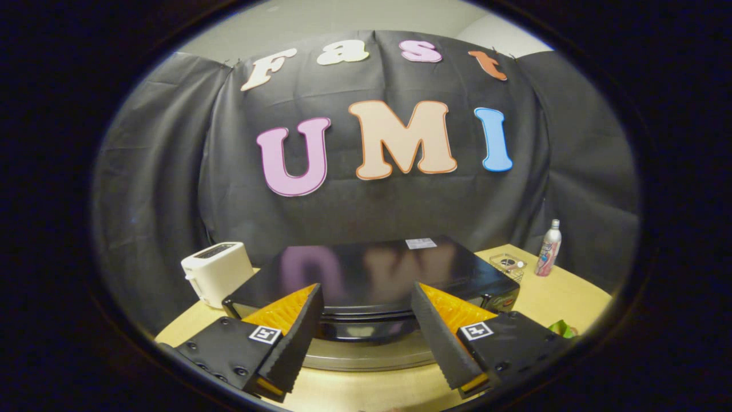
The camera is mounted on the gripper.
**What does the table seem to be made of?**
Light-coloured wood

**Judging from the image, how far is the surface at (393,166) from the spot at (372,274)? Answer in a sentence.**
The surface at (393,166) and the spot at (372,274) sit about 46.0 cm from each other.

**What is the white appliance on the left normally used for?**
It looks like a toaster, which is normally used for toasting bread.

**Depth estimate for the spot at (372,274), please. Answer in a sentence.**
The camera sees the spot at (372,274) at a depth of 21.7 cm.

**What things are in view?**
Colourful letters on a black curtain, a white toaster-like appliance, a large glossy black object, a bottle or can, something green, and two gripper fingers on or above a table.

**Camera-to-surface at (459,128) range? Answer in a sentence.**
Looking through the camera, the surface at (459,128) is about 56.2 cm away.

